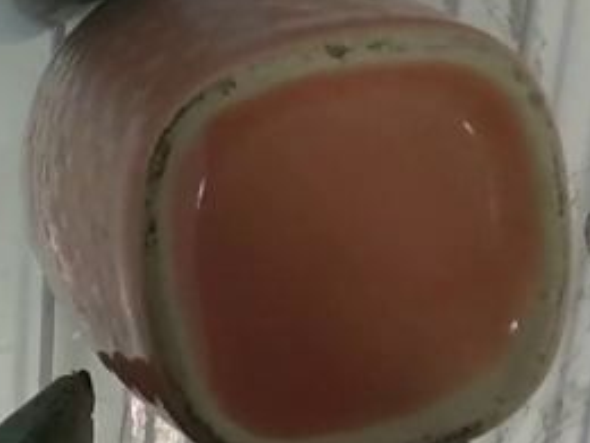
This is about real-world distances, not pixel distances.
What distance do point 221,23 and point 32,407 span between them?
0.065 meters

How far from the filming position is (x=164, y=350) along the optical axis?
3.10 inches

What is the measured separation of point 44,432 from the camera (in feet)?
0.361

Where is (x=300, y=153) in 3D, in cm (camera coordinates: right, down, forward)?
(0.0, -0.6, 7.9)

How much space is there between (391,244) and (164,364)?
2.3cm

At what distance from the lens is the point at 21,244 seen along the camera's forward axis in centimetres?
18.3

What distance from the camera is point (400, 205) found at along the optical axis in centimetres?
8.2

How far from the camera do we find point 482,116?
3.27 inches

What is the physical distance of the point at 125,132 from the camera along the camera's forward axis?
8.3 cm

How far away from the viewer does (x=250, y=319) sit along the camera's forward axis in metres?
0.080

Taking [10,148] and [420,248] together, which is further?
[10,148]

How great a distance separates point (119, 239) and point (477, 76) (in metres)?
0.035

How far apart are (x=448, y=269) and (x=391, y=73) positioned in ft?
0.062

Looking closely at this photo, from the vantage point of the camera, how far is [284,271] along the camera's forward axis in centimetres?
8.0

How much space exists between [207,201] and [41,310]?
0.395ft

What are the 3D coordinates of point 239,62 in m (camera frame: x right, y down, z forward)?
(-0.005, -0.014, 0.078)

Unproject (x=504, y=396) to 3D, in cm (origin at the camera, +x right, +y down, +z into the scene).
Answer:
(2.1, 1.7, 8.9)

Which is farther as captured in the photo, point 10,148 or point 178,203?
point 10,148

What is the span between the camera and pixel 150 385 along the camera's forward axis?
0.083 metres
